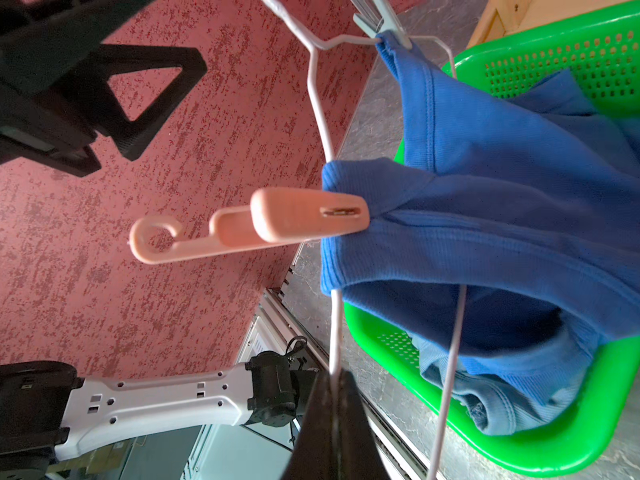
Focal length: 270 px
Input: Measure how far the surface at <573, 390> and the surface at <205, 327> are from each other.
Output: 27 inches
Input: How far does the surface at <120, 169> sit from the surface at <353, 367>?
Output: 21 inches
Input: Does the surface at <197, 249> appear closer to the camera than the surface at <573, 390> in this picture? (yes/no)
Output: yes
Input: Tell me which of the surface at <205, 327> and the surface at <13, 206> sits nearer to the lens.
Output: the surface at <13, 206>
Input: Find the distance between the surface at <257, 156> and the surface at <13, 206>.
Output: 16 inches
